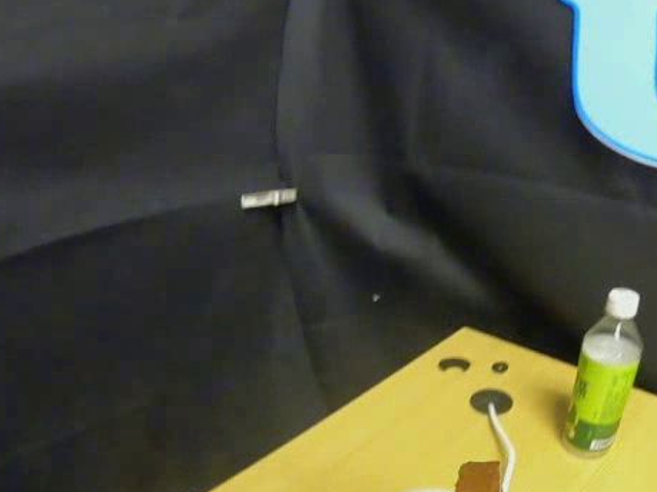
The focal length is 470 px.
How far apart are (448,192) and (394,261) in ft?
0.615

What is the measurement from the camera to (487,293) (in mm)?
740

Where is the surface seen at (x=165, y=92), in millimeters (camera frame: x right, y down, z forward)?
(-276, -288, 686)

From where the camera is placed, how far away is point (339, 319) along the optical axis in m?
0.927

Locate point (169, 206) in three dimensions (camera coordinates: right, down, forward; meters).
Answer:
(-0.258, -0.081, 0.727)

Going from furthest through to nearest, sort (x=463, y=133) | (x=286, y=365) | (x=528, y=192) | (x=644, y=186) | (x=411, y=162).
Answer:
(x=286, y=365) > (x=411, y=162) > (x=463, y=133) > (x=528, y=192) > (x=644, y=186)

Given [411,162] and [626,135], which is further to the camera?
[411,162]

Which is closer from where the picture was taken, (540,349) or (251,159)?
(540,349)

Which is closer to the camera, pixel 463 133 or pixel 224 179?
pixel 463 133

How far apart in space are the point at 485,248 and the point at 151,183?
0.542 metres

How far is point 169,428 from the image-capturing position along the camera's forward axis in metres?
0.748

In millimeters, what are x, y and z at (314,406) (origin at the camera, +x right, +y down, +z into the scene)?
(-43, 379, 937)

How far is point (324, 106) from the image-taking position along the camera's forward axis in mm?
831

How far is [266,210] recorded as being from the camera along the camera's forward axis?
0.837 metres

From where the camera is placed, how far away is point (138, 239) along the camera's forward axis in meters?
0.699

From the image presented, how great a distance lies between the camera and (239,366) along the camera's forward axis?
2.728ft

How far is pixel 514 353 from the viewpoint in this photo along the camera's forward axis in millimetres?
664

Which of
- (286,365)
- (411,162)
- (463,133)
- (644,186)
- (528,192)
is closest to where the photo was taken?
(644,186)

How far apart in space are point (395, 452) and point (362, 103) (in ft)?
2.119

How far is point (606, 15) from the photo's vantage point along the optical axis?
47.1cm

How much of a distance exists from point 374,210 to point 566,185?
1.151ft

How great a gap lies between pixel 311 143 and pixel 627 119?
0.531 meters

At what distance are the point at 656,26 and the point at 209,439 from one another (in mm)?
1026
